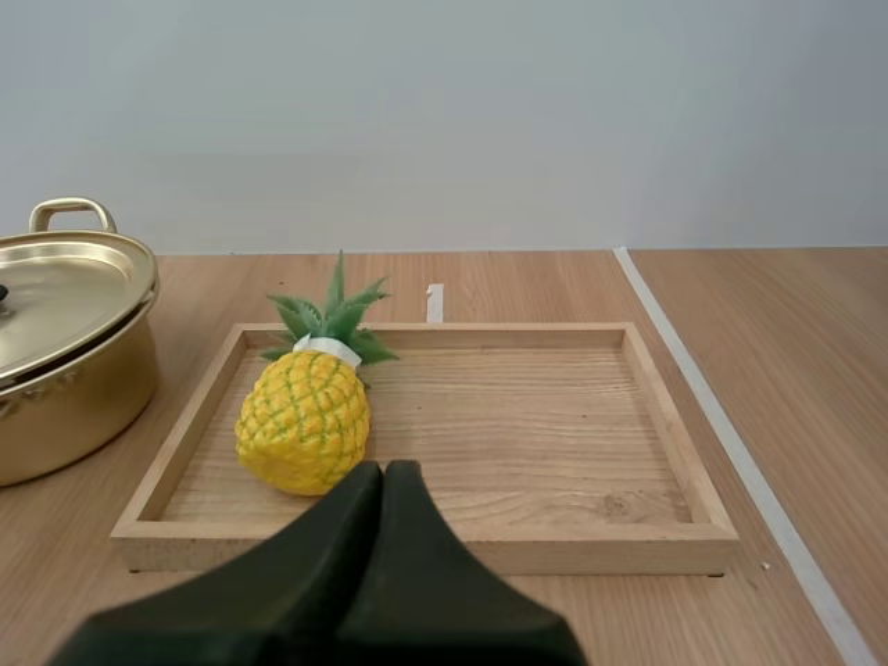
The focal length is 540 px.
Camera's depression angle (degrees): 35
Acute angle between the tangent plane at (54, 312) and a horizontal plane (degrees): 9
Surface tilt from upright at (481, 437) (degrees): 89
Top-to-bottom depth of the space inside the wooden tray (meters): 0.016
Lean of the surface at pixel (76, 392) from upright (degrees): 14
